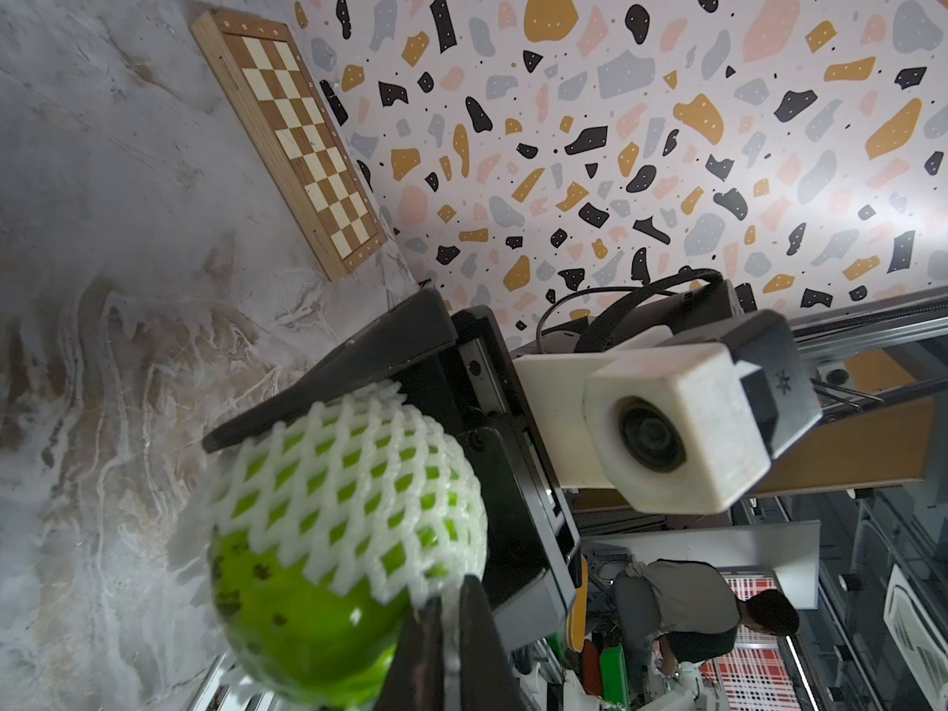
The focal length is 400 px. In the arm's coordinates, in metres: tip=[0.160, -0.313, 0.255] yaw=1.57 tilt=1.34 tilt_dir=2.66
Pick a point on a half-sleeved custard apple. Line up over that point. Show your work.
Half-sleeved custard apple: pixel (295, 617)
Where the gripper would land: (4, 622)
Error right in the image ≈ -0.020 m, ignoring height (the point only appears right of the landing spot because of the viewpoint)
Error up in the image ≈ -0.004 m
Image right, in the arm's axes = (cos(yaw), sin(yaw)) = (cos(1.57), sin(1.57)) = (0.001, 1.000)
Image up, in the arm's axes = (-sin(yaw), cos(yaw)) = (-1.000, 0.001)
Move = error right × image right + error up × image up = -0.020 × (0.001, 1.000) + (-0.004) × (-1.000, 0.001) = (0.004, -0.020) m
New position = tip + move = (0.160, -0.313) + (0.004, -0.020) = (0.164, -0.333) m
Length of the move = √(0.004² + (-0.020)²) = 0.02040 m
Lined up to begin with (within 0.02 m)? 0.02040 ≥ 0.02, so no
